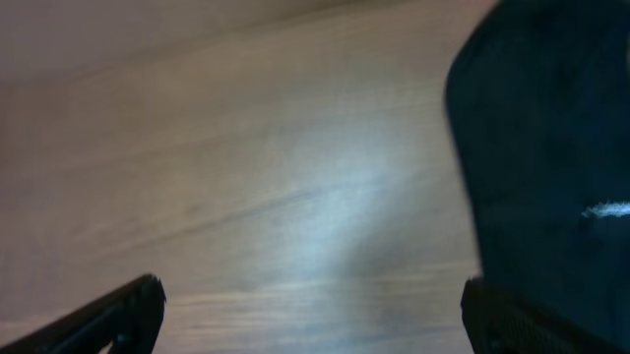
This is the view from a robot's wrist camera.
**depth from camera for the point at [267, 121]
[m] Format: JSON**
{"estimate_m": 0.452}

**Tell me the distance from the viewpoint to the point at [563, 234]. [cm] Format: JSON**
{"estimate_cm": 36.4}

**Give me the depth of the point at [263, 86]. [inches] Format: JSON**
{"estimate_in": 18.1}

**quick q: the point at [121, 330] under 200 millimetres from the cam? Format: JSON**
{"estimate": true}

